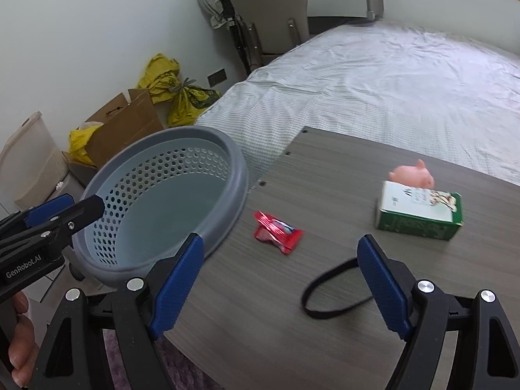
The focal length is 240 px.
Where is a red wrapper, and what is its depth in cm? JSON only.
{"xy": [276, 228], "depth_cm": 21.3}
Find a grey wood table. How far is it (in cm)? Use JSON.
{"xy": [359, 342], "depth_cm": 14.0}
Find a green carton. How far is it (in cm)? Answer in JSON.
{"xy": [417, 215], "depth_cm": 17.7}
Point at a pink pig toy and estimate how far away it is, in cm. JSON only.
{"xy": [414, 174], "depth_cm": 20.9}
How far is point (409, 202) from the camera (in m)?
0.187
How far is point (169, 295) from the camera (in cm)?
7.3
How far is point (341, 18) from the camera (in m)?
1.156
